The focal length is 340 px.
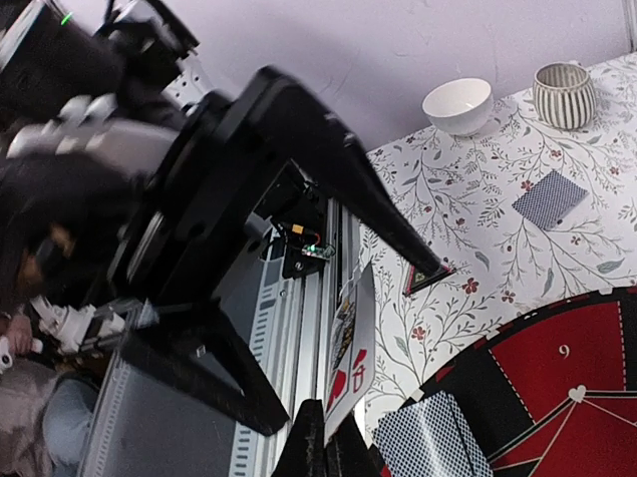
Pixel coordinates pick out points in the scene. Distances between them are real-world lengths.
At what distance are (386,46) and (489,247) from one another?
40.7 cm

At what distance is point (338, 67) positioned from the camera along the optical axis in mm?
582

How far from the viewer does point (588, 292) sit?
0.261 m

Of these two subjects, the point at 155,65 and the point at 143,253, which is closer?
the point at 143,253

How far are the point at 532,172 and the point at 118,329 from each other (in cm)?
88.9

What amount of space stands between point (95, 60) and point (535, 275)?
39.9 centimetres

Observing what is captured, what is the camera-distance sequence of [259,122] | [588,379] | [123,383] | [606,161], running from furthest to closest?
[123,383], [606,161], [588,379], [259,122]

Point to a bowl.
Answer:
(457, 104)

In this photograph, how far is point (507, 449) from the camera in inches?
8.64

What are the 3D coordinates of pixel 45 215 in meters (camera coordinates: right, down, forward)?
(-0.064, -0.005, 0.063)

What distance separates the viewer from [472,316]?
12.72 inches

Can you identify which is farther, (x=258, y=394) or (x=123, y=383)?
(x=123, y=383)

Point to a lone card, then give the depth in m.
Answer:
(550, 198), 0.348 m

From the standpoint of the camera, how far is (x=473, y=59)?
537 millimetres

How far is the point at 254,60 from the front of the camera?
58.0cm

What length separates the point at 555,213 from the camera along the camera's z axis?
333mm

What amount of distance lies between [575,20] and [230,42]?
67.2 cm

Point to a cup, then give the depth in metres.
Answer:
(563,94), 0.348 metres

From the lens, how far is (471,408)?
0.858 ft

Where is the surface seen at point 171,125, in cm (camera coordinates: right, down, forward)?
(-7.1, -5.4, 14.9)
